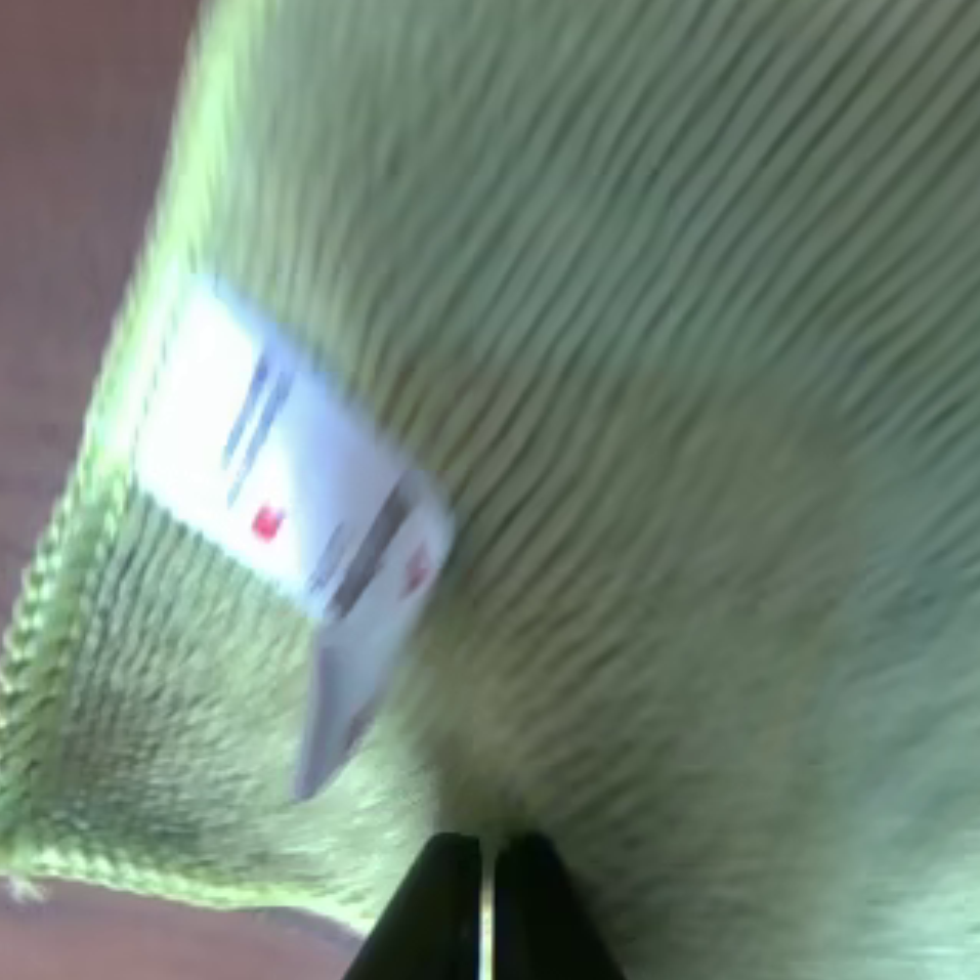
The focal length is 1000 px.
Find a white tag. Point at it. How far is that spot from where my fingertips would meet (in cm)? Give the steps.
Where the fingertips would meet: pixel (470, 886), depth ~ 9.5 cm
White tag: pixel (271, 471), depth ~ 8.5 cm
Ahead = object depth - fingertip depth = 8.5 - 9.5 = -1.0 cm
Right of the fingertips ~ -1.7 cm
Down from the fingertips ~ -3.9 cm
Total distance = sqrt(ahead**2 + right**2 + down**2) = sqrt((-1.0)**2 + (-1.7)**2 + (-3.9)**2) = 4.4 cm
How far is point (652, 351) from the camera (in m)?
0.07
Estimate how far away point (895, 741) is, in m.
0.08
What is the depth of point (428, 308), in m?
0.08
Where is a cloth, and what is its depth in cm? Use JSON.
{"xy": [880, 302], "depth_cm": 7.0}
